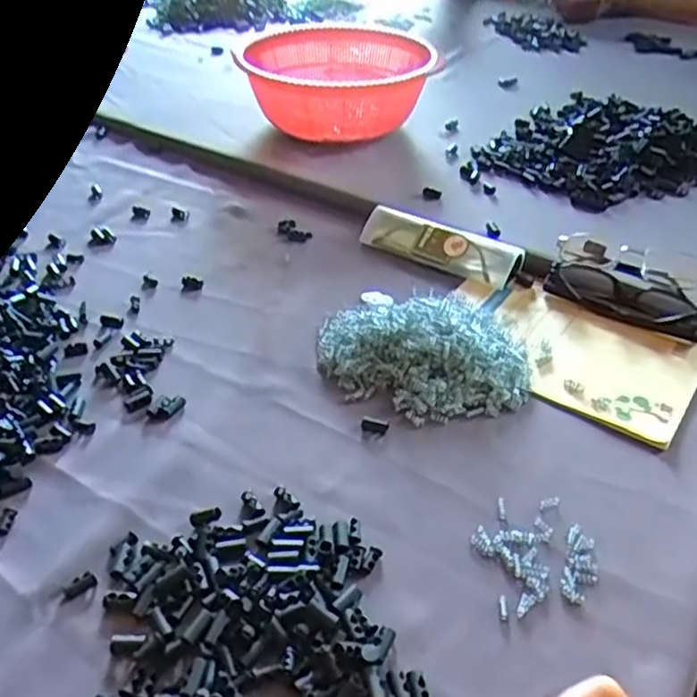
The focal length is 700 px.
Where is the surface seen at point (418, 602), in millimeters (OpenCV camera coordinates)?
(39, 142, 393)

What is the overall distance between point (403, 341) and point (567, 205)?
30.7cm

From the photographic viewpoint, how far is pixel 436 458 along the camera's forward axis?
47.6 centimetres

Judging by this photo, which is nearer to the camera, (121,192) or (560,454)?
(560,454)

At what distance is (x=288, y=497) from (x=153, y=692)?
0.446ft

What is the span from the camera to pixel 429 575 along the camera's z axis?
406mm

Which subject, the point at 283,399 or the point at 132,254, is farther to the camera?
the point at 132,254

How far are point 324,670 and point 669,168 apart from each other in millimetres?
655

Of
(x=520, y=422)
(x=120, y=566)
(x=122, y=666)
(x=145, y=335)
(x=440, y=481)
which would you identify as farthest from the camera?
(x=145, y=335)

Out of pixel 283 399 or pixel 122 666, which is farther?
pixel 283 399

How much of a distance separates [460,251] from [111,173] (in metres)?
0.434

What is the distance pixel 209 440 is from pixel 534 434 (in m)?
0.229

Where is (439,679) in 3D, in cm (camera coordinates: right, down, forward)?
(4.6, 16.9, 35.8)

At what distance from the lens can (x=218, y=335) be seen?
1.923ft

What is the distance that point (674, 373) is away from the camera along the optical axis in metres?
0.545

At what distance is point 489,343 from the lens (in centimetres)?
53.5

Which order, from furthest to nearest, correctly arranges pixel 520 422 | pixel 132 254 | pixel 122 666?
pixel 132 254 > pixel 520 422 > pixel 122 666

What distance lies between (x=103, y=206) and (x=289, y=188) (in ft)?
0.665

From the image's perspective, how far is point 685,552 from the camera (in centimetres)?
42.0

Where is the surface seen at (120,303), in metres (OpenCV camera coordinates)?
(-0.201, -0.040, 0.618)

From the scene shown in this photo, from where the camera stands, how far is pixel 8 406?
0.498 meters

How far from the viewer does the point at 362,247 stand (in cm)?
69.3

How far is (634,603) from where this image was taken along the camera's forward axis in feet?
1.295
